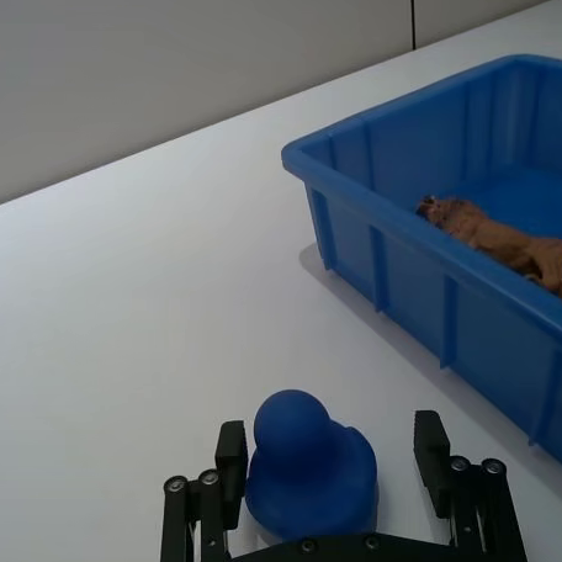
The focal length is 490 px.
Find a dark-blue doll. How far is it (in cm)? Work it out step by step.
Location: (308, 467)
Endpoints: (249, 465), (376, 465)
Apparent span = 376 − 249 = 127 px
Actual span ≈ 4.2 cm
Depth = focal length × actual span / apparent span = 490 × 4.2 / 127 = 16.2 cm
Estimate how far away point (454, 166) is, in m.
0.293
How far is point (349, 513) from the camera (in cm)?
15.1
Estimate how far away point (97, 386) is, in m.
0.224
